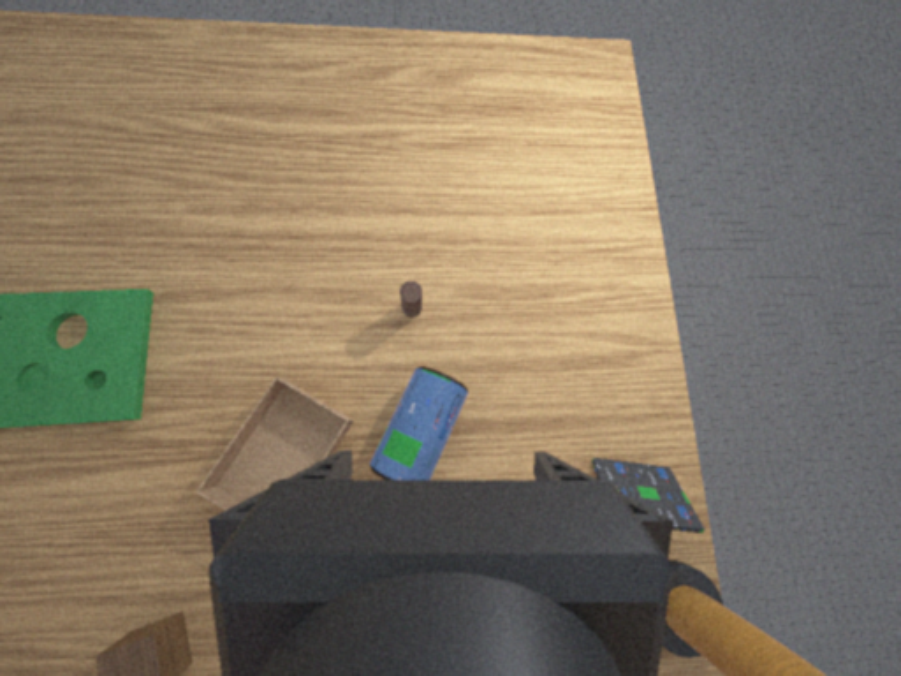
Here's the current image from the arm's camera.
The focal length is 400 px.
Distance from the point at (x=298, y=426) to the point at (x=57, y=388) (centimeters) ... 26
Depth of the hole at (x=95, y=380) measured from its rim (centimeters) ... 1
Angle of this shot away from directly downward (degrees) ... 14
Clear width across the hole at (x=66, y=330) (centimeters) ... 4
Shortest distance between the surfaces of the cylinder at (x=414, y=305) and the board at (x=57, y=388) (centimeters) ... 30
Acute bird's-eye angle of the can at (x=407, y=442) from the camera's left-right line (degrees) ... 66
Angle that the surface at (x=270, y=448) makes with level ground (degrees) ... 0
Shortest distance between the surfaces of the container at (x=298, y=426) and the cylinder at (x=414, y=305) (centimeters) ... 14
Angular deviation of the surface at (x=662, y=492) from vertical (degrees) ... 44
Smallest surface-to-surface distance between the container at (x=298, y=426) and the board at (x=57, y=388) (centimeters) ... 11
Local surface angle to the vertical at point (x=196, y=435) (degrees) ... 90
